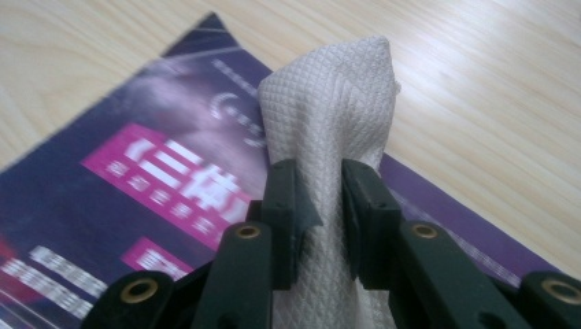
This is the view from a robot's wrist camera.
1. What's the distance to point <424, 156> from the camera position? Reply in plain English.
The estimated depth of point <424, 156> from the camera is 5.5 inches.
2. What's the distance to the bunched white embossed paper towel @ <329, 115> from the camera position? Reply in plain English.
The estimated depth of the bunched white embossed paper towel @ <329, 115> from the camera is 3.7 inches.
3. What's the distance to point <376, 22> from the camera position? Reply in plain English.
The estimated depth of point <376, 22> from the camera is 7.1 inches.
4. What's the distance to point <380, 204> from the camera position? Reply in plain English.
The estimated depth of point <380, 204> from the camera is 2.8 inches.
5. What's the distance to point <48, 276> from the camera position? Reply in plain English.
The estimated depth of point <48, 276> from the camera is 3.7 inches.
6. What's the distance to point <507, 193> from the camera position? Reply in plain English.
The estimated depth of point <507, 193> from the camera is 5.3 inches.
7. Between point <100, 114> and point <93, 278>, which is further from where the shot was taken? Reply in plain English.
When point <93, 278> and point <100, 114> are compared by camera distance, the farther is point <100, 114>.
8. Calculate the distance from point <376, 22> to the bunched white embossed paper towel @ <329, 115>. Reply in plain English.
Taking depth into account, point <376, 22> and the bunched white embossed paper towel @ <329, 115> are 4.7 inches apart.
